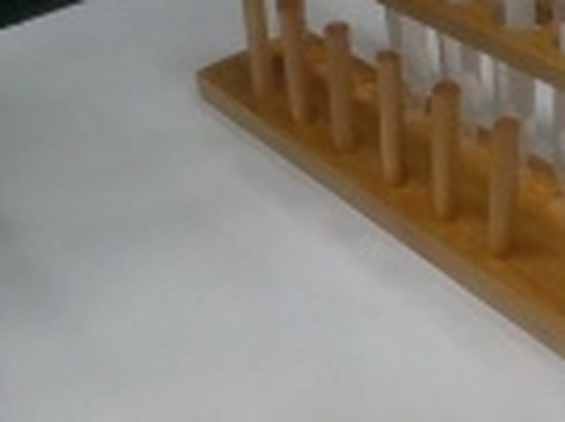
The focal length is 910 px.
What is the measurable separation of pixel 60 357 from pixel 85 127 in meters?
0.156

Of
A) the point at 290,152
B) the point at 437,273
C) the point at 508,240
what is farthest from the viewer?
the point at 290,152

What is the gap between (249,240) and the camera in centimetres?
37.5

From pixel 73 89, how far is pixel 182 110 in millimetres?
65

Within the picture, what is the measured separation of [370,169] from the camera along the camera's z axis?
37.8 cm

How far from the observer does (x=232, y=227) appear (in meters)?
0.383

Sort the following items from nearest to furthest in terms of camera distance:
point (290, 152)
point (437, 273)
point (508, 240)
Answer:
point (508, 240)
point (437, 273)
point (290, 152)

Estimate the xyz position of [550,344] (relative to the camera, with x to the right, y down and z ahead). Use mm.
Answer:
(93, 47, 310)

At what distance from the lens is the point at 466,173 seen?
36.7 cm

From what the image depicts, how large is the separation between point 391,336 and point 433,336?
0.015m

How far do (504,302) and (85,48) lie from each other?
0.302 metres

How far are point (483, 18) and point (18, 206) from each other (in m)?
0.216

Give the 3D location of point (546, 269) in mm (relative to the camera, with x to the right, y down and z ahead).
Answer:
(95, 21, 321)

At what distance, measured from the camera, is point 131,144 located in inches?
17.31

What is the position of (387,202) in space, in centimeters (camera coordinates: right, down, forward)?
(4.2, -0.3, 36.1)

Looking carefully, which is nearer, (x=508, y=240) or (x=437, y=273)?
(x=508, y=240)

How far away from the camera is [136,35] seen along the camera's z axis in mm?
526

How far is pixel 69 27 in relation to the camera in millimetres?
543

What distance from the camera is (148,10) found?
55.0 centimetres

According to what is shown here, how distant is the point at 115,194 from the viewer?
0.409 meters

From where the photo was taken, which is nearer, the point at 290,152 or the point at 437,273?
the point at 437,273

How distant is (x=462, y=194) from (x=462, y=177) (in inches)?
0.44
